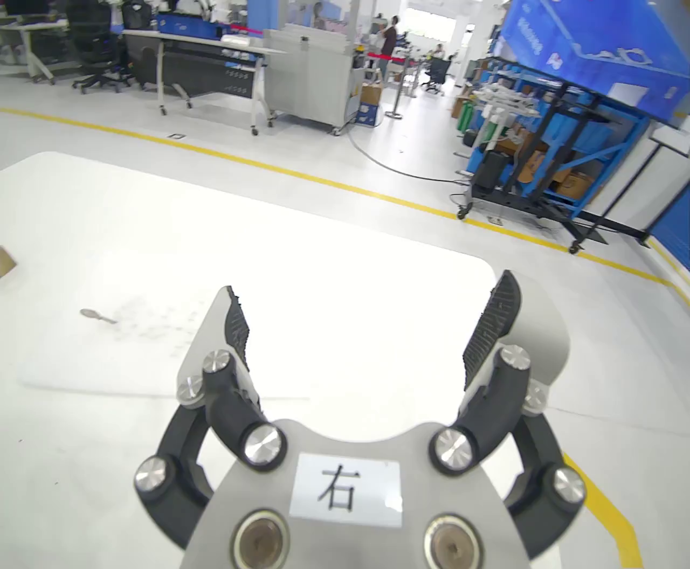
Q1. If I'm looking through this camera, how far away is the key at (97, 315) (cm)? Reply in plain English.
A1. From the viewpoint of this photo, the key at (97, 315) is 27.7 centimetres away.

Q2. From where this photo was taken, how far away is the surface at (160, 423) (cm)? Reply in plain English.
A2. The range from the camera to the surface at (160, 423) is 22.0 centimetres.

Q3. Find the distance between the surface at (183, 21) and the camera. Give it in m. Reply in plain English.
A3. The surface at (183, 21) has a depth from the camera of 2.118 metres.

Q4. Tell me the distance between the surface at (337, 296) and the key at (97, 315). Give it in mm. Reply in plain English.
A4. In the real scene, the surface at (337, 296) and the key at (97, 315) are separated by 297 millimetres, point to point.

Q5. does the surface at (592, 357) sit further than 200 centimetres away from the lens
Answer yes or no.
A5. No.

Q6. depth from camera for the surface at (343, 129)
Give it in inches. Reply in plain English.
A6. The camera sees the surface at (343, 129) at a depth of 131.5 inches.

